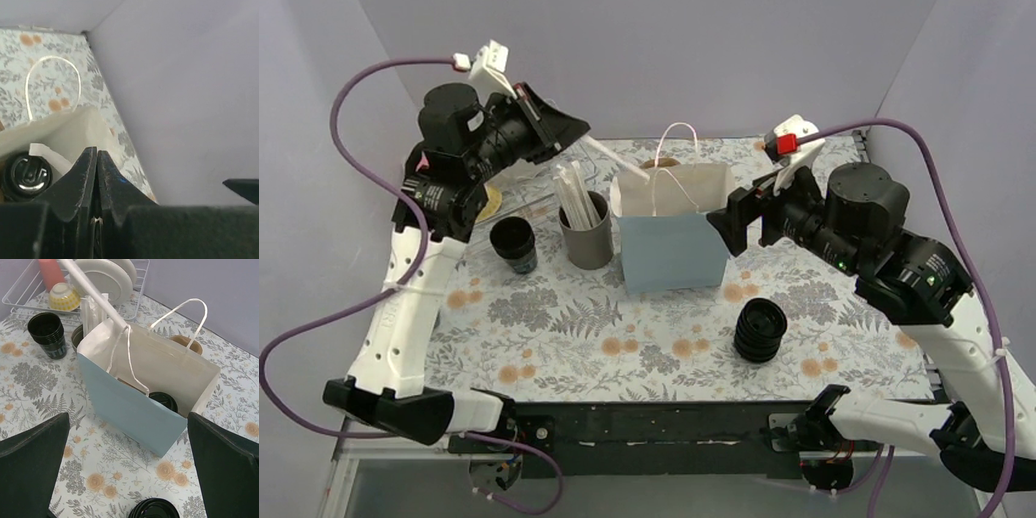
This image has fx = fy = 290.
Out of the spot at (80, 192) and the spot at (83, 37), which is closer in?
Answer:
The spot at (80, 192).
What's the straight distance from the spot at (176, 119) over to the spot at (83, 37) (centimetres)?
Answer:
41.8 centimetres.
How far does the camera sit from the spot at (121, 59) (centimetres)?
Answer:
95.5 centimetres.
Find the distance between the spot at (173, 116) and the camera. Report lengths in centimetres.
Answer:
88.6 centimetres.
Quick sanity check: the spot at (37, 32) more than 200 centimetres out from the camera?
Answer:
No.
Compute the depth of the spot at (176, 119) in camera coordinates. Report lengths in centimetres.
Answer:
88.3 centimetres.
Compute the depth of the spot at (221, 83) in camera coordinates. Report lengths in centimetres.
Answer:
79.5 centimetres.
